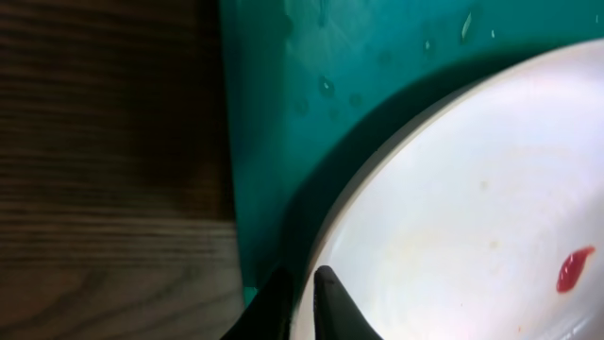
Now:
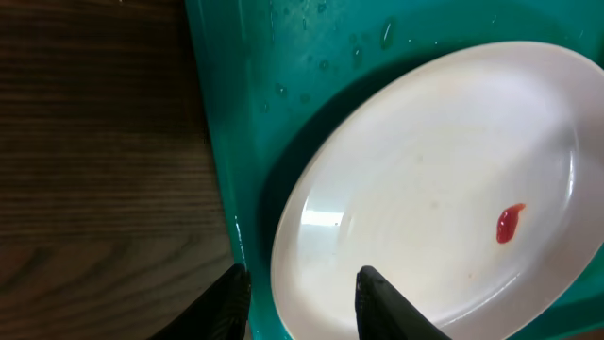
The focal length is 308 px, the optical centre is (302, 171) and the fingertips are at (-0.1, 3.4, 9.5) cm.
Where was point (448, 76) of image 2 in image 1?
[534, 83]
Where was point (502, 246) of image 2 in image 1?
[562, 295]
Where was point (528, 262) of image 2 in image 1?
[589, 315]
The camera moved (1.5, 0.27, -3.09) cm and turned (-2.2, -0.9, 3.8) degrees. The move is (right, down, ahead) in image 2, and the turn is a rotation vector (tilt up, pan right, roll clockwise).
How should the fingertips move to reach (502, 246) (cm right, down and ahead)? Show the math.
Same point in image 1: (562, 295)
Lens distortion: small
Without the rotation = (562, 295) rotated by (2.2, 0.9, -3.8) degrees = (574, 266)
Shift in x = 574 − 502 = 72 px
Pixels from centre = 574 − 302 = 272 px
Depth = (focal length × move right − pixels from centre × move ahead) / shift = (308 × 1.5 − 272 × (-3.09)) / 72 = (462 − (-840.48)) / 72 = 1302.48 / 72 = 18.1 cm
Right of the camera ≈ 11.9 cm
Down from the camera ≈ 4.5 cm
Offset = (right, down, depth) − fingertips = (11.9, 4.5, 18.1) − (-0.1, 3.4, 9.5) = (12.0, 1.1, 8.6) cm
Would the fingertips close on that exact spot? no
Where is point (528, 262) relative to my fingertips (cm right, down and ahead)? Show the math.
Same point in image 1: (589, 315)
Lens distortion: small
Without the rotation = (589, 315) rotated by (2.2, 0.9, -3.8) degrees = (602, 284)
Shift in x = 602 − 528 = 74 px
Pixels from centre = 602 − 302 = 300 px
Depth = (focal length × move right − pixels from centre × move ahead) / shift = (308 × 1.5 − 300 × (-3.09)) / 74 = (462 − (-927)) / 74 = 1389 / 74 = 18.8 cm
Right of the camera ≈ 14.0 cm
Down from the camera ≈ 5.6 cm
Offset = (right, down, depth) − fingertips = (14.0, 5.6, 18.8) − (-0.1, 3.4, 9.5) = (14.1, 2.2, 9.3) cm
Would the fingertips close on that exact spot? no
